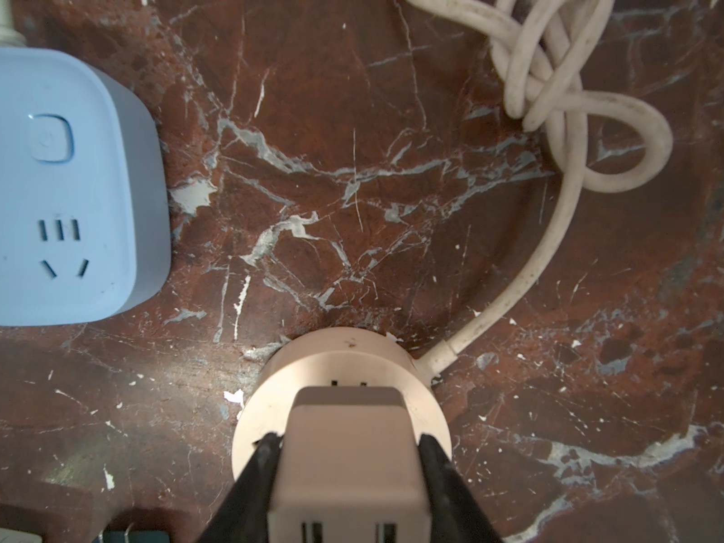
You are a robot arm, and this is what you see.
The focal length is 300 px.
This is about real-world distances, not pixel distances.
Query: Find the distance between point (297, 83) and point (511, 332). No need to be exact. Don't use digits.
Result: sixteen centimetres
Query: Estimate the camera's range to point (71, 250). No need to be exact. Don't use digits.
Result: eleven centimetres
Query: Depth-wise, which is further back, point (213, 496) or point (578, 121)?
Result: point (213, 496)
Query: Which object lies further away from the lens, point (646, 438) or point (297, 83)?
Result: point (646, 438)
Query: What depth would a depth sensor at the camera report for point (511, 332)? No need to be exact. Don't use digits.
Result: seventeen centimetres
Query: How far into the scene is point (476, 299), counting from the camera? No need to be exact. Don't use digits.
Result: sixteen centimetres
